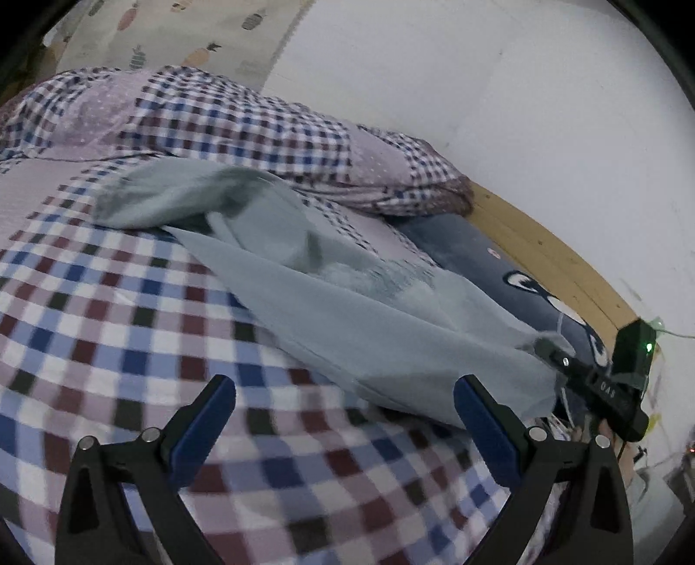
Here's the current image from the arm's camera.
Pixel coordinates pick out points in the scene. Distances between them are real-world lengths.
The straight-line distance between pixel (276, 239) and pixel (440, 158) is 36 inches.
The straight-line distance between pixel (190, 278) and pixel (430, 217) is 38 inches.
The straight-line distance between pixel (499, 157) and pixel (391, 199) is 30 inches.
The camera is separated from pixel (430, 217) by 40 inches.
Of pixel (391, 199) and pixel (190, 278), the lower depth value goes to pixel (190, 278).
